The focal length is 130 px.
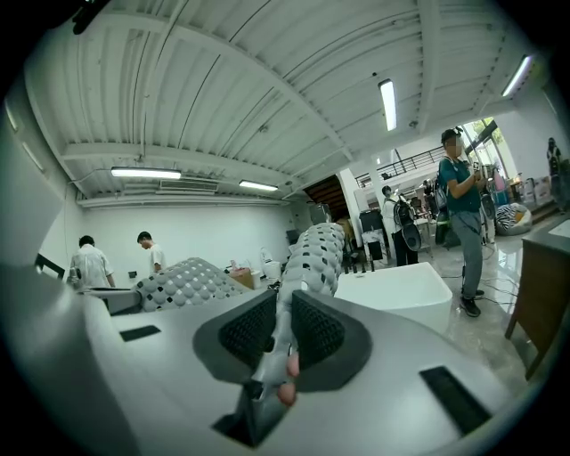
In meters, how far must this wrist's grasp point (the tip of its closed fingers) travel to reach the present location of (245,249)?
4.036

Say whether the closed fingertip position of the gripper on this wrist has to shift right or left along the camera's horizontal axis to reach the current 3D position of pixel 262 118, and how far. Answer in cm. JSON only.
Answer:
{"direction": "left", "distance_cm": 31.0}

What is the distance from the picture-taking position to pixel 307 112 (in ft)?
4.842

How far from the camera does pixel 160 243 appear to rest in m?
2.323

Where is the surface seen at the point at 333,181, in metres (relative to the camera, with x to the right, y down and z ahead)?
(1.617, -1.424, 4.156)

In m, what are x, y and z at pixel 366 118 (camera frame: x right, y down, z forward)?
(1.491, -1.921, 1.831)

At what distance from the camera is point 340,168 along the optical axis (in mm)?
3383

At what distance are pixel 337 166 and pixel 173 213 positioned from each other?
4357 mm

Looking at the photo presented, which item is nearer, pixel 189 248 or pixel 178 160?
pixel 178 160

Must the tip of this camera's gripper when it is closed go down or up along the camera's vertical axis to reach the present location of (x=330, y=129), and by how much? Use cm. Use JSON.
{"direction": "up", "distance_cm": 162.6}

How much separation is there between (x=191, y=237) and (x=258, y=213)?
2328 mm

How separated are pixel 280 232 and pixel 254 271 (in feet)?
6.742

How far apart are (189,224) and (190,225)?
3.2 centimetres

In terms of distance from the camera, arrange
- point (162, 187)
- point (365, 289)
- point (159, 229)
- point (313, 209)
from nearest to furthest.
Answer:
point (365, 289)
point (162, 187)
point (159, 229)
point (313, 209)

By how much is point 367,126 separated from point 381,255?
2.686 metres

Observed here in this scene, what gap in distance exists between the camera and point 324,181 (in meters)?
4.295

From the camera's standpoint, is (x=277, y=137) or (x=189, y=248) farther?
(x=189, y=248)

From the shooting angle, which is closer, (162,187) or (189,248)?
(162,187)

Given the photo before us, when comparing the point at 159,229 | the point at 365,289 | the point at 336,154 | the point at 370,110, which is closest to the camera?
the point at 365,289

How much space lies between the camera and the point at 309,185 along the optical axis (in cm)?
417.0

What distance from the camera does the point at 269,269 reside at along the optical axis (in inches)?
152.24

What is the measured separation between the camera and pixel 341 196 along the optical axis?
4.528 meters

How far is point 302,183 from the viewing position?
4130mm

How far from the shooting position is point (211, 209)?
3.386m

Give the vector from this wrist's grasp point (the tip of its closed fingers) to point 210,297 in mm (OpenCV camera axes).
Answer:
(-160, 111, 152)

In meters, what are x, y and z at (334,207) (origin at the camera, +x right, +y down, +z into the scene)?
(1.942, -0.675, 5.001)

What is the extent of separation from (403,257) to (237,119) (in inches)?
138.05
